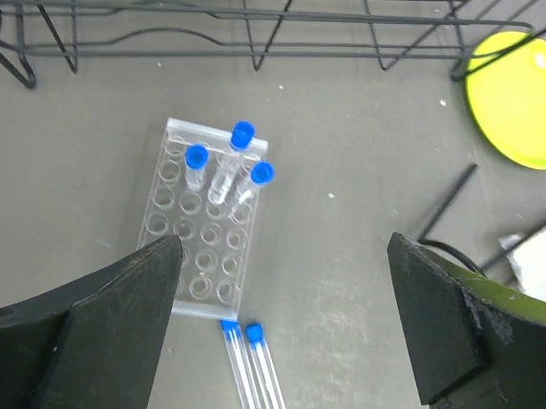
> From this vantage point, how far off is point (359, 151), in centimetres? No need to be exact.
34
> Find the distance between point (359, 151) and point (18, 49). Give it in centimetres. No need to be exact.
28
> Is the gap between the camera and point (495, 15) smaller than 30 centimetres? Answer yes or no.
No
